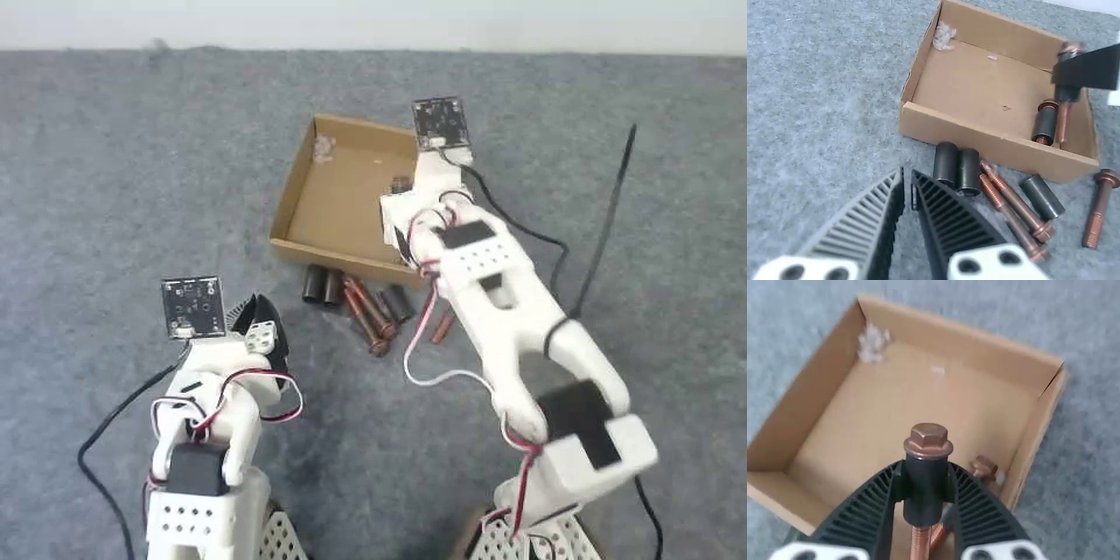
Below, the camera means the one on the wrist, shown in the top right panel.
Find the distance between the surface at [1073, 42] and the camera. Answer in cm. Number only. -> 19.7
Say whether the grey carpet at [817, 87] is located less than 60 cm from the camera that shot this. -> Yes.
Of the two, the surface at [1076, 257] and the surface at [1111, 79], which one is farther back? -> surface at [1076, 257]
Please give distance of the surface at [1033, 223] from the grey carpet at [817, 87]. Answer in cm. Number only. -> 21.0
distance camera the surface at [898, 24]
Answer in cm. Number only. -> 30.7
